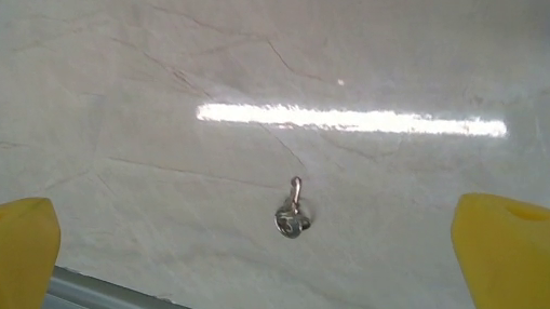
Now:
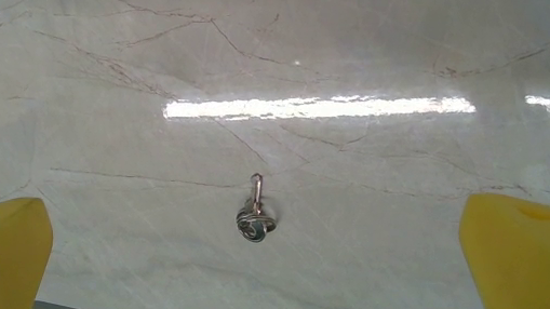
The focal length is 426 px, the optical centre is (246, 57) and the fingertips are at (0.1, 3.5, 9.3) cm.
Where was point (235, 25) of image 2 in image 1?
[287, 45]
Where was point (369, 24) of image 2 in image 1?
[406, 54]
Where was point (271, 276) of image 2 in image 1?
[302, 270]
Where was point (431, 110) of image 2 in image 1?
[459, 133]
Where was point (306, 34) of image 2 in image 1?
[350, 58]
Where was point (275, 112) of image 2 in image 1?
[317, 124]
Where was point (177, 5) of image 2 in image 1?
[238, 25]
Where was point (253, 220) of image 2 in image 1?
[290, 218]
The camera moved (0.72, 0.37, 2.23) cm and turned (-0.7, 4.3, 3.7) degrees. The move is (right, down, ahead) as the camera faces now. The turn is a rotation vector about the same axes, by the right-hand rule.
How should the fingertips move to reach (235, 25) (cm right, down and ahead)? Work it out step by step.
In image 1: (287, 45)
Lens distortion: small
Corrected for the turn = (287, 45) rotated by (0.7, -4.3, -3.7) degrees = (254, 38)
Parallax in x = 254 - 235 = 19 px
Pixels from centre = 254 - 246 = 8 px
Depth = (focal length * move right - pixels from centre * move ahead) / parallax = (426 * 0.72 - 8 * 2.23) / 19 = (306.72 - 17.84) / 19 = 288.88 / 19 = 15.2 cm
Right of the camera = (x - centre x) * depth / focal length = (235 - 246) * 15.2 / 426 = -0.4 cm
Down from the camera = (y - centre y) * depth / focal length = (25 - 57) * 15.2 / 426 = -1.1 cm
From the fingertips = (right, down, depth) - fingertips = (-0.4, -1.1, 15.2) - (0.1, 3.5, 9.3) = (-0.5, -4.6, 5.9) cm
Would closing now pinch that exact spot? no
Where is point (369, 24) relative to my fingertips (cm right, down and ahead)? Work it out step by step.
In image 1: (406, 54)
Lens distortion: small
Corrected for the turn = (406, 54) rotated by (0.7, -4.3, -3.7) degrees = (370, 40)
Parallax in y = 40 - 24 = 16 px
Pixels from centre = 40 - 57 = -17 px
Depth = (focal length * move down - pixels from centre * move ahead) / parallax = (426 * 0.37 - (-17) * 2.23) / 16 = (157.62 - (-37.91)) / 16 = 195.53 / 16 = 12.2 cm
Right of the camera = (x - centre x) * depth / focal length = (369 - 246) * 12.2 / 426 = 3.5 cm
Down from the camera = (y - centre y) * depth / focal length = (24 - 57) * 12.2 / 426 = -0.9 cm
From the fingertips = (right, down, depth) - fingertips = (3.5, -0.9, 12.2) - (0.1, 3.5, 9.3) = (3.4, -4.4, 2.9) cm
Would closing now pinch that exact spot? no
